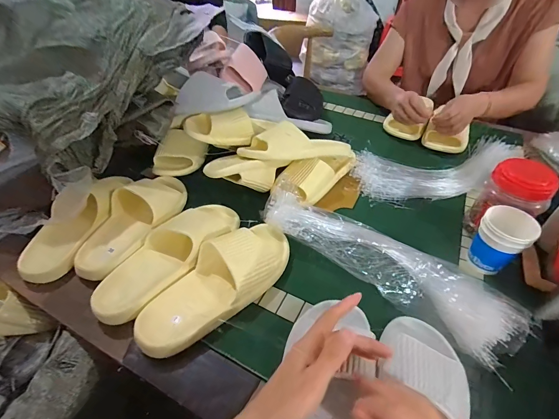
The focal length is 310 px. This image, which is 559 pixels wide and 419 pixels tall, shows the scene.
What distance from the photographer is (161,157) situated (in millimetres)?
673

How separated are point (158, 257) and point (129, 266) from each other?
45 millimetres

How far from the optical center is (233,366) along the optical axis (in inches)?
16.27

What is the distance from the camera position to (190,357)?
0.405 meters

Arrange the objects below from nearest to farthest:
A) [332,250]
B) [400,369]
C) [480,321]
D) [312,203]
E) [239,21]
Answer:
1. [400,369]
2. [480,321]
3. [332,250]
4. [312,203]
5. [239,21]

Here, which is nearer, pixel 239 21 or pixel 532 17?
pixel 532 17

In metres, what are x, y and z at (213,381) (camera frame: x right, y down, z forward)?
(-0.086, 0.223, 0.399)

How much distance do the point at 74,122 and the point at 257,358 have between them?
1.626ft

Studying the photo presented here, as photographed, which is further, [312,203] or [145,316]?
[312,203]

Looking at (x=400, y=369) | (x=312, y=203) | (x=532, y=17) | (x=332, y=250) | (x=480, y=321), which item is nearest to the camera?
(x=400, y=369)

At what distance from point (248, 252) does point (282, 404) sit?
240 mm

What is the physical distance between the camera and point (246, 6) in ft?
5.931

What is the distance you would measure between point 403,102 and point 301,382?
2.443 feet

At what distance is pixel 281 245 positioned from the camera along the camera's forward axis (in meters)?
0.516

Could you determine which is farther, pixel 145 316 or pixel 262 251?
pixel 262 251

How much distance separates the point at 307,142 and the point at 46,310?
542 mm

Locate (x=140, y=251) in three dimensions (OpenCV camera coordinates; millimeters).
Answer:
(-231, 70, 508)

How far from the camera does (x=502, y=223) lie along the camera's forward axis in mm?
478

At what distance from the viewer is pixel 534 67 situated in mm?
877

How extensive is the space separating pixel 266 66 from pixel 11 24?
0.539 m

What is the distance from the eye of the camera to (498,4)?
0.849 m

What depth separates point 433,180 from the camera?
0.691 meters

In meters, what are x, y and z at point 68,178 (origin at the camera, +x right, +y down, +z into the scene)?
(-0.376, -0.055, 0.547)
